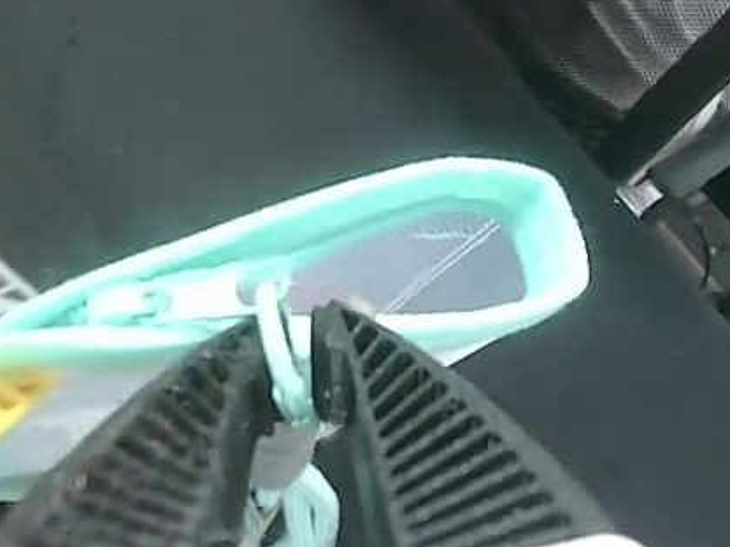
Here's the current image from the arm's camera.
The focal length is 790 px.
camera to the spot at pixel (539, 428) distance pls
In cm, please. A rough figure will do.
41 cm

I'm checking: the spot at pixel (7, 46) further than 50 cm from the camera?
Nope

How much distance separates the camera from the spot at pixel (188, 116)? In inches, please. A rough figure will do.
17 in

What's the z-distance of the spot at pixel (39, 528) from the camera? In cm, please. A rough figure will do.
9 cm

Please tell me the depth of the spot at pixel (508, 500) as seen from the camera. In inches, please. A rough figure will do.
4 in

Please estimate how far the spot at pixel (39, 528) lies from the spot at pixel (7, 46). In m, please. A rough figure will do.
0.38 m

